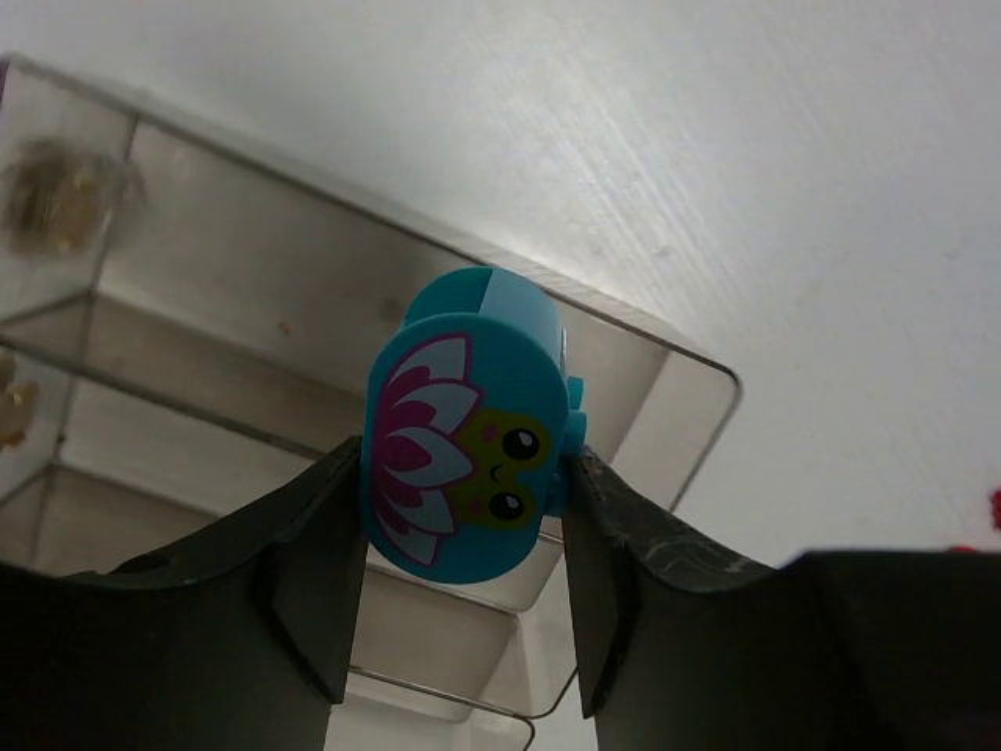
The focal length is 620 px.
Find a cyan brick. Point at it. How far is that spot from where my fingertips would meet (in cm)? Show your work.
Where the fingertips would meet: pixel (466, 450), depth ≈ 14.9 cm
Cyan brick: pixel (470, 454), depth ≈ 12.1 cm
Ahead = object depth - fingertip depth = 12.1 - 14.9 = -2.8 cm
Right of the fingertips ≈ 0.2 cm
Down from the fingertips ≈ -0.2 cm
Straight-line distance = √(ahead² + right² + down²) = √((-2.8)² + 0.2² + (-0.2)²) = 2.8 cm
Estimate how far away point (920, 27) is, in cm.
22.1
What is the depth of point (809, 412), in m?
0.27
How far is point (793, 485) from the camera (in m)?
0.28
